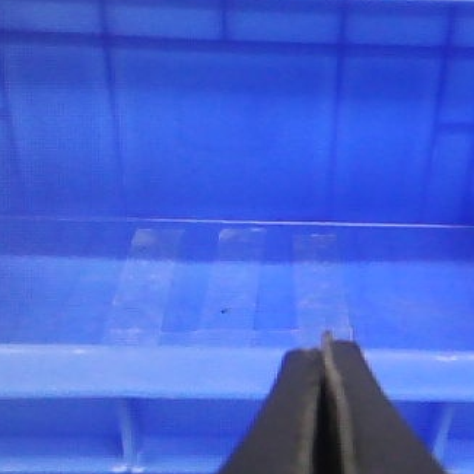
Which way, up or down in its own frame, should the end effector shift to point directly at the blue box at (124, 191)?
down
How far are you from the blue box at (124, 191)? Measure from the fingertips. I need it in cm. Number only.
38.4
